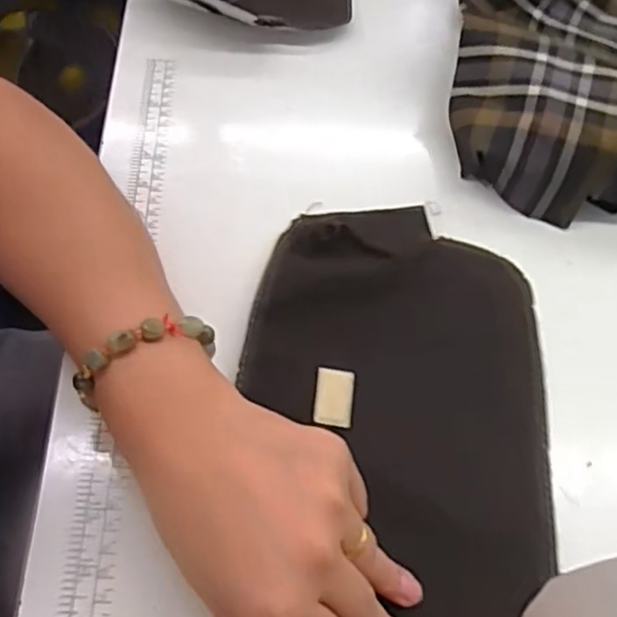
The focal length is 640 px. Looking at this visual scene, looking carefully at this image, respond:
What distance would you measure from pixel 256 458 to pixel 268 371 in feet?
0.310

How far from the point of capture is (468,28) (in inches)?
17.75

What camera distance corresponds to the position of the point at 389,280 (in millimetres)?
378

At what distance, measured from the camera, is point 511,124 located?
42.5 cm

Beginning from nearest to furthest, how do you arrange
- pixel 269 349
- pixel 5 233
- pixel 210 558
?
pixel 210 558 < pixel 5 233 < pixel 269 349

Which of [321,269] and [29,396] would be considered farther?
[29,396]

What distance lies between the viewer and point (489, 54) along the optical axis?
1.442 ft

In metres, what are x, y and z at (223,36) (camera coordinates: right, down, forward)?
(-0.066, -0.210, 0.478)

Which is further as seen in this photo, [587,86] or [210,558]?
[587,86]

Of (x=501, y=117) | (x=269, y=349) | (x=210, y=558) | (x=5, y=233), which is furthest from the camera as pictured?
(x=501, y=117)

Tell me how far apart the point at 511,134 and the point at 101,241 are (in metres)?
0.265

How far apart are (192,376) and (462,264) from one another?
0.188 meters

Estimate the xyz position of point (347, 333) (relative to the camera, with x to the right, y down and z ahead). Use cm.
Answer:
(1.9, 1.2, 36.6)

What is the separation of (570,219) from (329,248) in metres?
0.158

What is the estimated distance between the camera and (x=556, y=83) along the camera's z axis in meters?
0.426

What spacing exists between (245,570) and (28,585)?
0.377 ft

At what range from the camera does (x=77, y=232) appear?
1.030 ft

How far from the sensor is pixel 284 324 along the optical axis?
36.3 centimetres

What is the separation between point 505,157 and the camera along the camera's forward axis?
0.425 metres

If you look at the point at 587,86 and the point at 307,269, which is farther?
the point at 587,86

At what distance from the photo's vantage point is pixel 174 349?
0.938 feet

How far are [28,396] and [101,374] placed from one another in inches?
8.33

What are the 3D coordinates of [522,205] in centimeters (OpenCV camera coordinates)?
(13.3, -6.8, 43.8)
